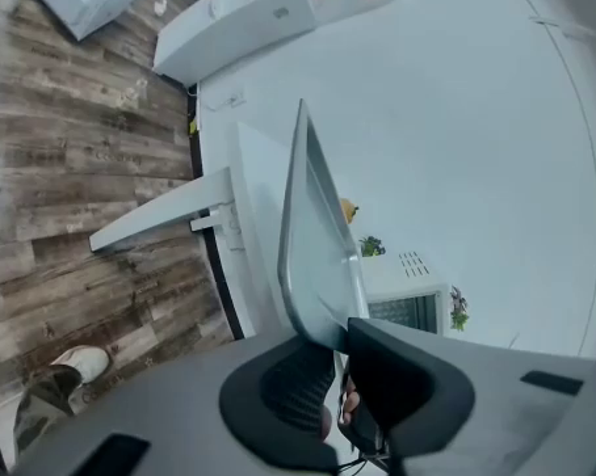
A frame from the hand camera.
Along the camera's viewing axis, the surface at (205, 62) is 31.9 inches out.
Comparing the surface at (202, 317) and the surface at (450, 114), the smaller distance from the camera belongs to the surface at (450, 114).
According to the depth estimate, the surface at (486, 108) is 19.1 inches from the camera.
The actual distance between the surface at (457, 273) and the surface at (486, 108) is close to 28.8 inches.
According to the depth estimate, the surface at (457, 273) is 25.7 inches from the camera.
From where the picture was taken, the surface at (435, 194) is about 25.3 inches away.
